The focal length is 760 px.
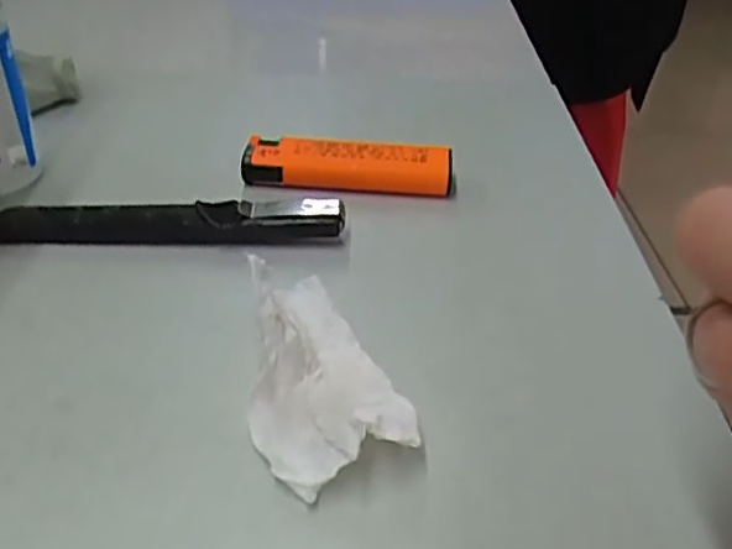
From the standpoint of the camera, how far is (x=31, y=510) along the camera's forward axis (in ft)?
0.56

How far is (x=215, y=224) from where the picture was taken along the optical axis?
0.25 m

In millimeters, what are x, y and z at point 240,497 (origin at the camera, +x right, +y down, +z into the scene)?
(-29, 52, 177)

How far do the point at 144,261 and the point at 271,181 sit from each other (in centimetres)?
6.3

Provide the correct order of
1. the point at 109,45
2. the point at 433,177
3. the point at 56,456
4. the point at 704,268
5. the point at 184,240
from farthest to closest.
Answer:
the point at 109,45, the point at 433,177, the point at 184,240, the point at 56,456, the point at 704,268

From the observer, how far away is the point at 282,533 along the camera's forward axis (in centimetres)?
16.9

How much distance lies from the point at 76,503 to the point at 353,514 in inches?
2.51

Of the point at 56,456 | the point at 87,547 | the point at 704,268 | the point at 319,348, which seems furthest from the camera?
the point at 319,348

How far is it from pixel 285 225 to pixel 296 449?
0.09 m

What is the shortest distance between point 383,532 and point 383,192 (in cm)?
14.6

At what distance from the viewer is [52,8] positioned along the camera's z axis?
0.58 meters

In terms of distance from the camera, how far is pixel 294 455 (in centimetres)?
18.4

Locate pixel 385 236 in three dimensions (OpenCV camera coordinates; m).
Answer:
(0.007, -0.013, 0.270)

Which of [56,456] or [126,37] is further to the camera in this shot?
[126,37]

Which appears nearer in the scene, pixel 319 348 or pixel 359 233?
pixel 319 348

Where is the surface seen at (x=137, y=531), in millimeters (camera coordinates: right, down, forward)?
(-51, 57, 168)

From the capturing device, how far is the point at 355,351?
8.50 inches

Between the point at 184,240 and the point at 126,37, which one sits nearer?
the point at 184,240

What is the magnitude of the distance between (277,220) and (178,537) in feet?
0.38

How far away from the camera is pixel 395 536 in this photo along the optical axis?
171 mm

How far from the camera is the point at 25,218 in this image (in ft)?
0.85

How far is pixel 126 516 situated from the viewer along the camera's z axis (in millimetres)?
171

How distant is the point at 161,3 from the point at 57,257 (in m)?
0.41
